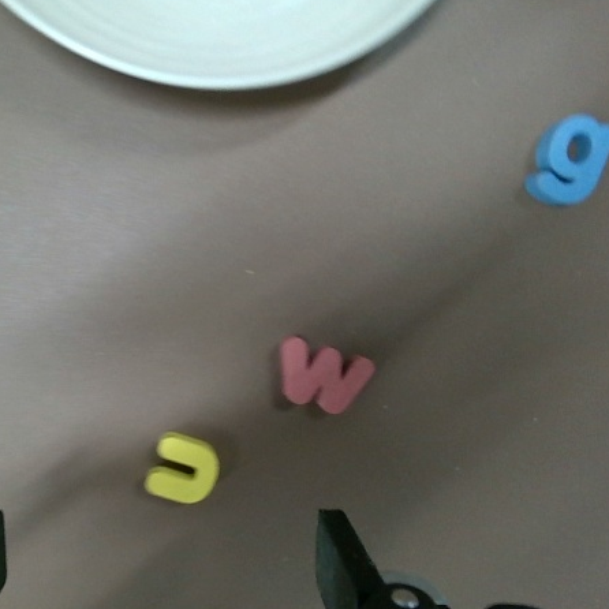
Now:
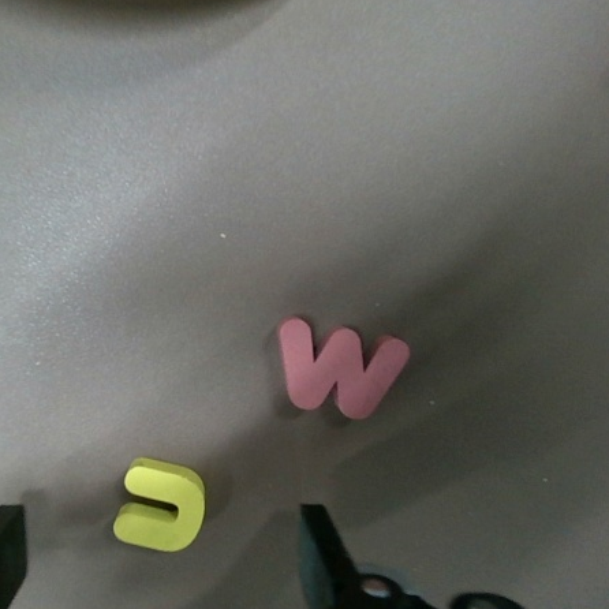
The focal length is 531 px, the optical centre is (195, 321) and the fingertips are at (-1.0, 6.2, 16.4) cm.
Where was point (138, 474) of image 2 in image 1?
[168, 443]
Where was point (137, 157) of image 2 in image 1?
[157, 211]
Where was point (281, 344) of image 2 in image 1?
[283, 355]
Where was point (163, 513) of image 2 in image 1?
[184, 474]
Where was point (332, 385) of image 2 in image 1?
[317, 388]
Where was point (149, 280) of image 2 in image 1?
[165, 300]
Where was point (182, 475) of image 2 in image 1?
[201, 446]
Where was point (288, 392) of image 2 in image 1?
[285, 391]
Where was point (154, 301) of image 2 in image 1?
[170, 315]
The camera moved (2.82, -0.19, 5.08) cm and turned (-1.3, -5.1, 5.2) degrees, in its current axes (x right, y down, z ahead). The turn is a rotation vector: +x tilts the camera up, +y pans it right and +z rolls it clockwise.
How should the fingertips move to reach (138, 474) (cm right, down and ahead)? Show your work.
Same point in image 1: (168, 443)
Lens distortion: small
Without the rotation = (168, 443) rotated by (1.3, 5.1, -5.2) degrees = (226, 430)
Shift in x = 226 - 138 = 88 px
Pixels from centre = 226 - 195 = 31 px
Depth = (focal length * move right - pixels from centre * move ahead) / shift = (531 * 2.82 - 31 * 5.08) / 88 = (1497.42 - 157.48) / 88 = 1339.94 / 88 = 15.2 cm
Right of the camera = (x - centre x) * depth / focal length = (138 - 195) * 15.2 / 531 = -1.6 cm
Down from the camera = (y - centre y) * depth / focal length = (474 - 321) * 15.2 / 531 = 4.4 cm
From the fingertips = (right, down, depth) - fingertips = (-1.6, 4.4, 15.2) - (-1.0, 6.2, 16.4) = (-0.6, -1.8, -1.2) cm
Would closing now pinch that exact spot? no
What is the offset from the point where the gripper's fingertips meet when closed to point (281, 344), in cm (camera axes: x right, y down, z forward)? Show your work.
Same point in image 1: (283, 355)
Lens distortion: small
Without the rotation = (283, 355) rotated by (1.3, 5.1, -5.2) degrees = (334, 333)
Shift in x = 334 - 281 = 53 px
Pixels from centre = 334 - 195 = 139 px
Depth = (focal length * move right - pixels from centre * move ahead) / shift = (531 * 2.82 - 139 * 5.08) / 53 = (1497.42 - 706.12) / 53 = 791.3 / 53 = 14.9 cm
Right of the camera = (x - centre x) * depth / focal length = (281 - 195) * 14.9 / 531 = 2.4 cm
Down from the camera = (y - centre y) * depth / focal length = (344 - 321) * 14.9 / 531 = 0.6 cm
From the fingertips = (right, down, depth) - fingertips = (2.4, 0.6, 14.9) - (-1.0, 6.2, 16.4) = (3.4, -5.6, -1.5) cm
Would closing now pinch that exact spot? no
